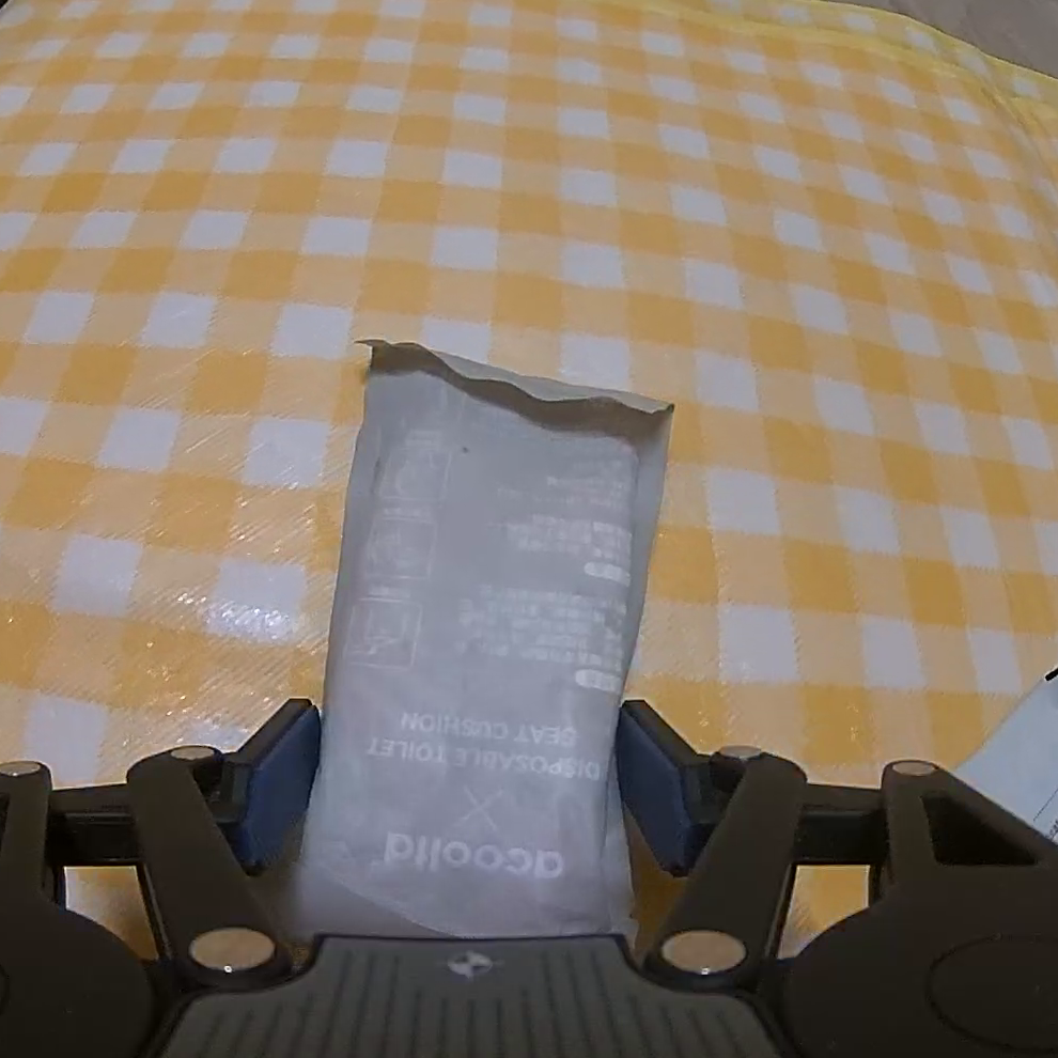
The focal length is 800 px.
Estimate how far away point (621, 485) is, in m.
0.17
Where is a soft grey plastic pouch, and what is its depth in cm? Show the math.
Location: (489, 608)
Edge pixels: (329, 635), (630, 665)
Apparent span = sqrt((630 - 329)^2 + (665 - 635)^2) = 302 px
True span ≈ 5.7 cm
Depth = focal length * true span / apparent span = 800 * 5.7 / 302 = 15.1 cm
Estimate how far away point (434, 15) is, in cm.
29.2
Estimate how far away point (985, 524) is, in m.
0.20
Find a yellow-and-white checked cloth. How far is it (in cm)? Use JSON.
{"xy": [363, 180], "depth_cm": 24.0}
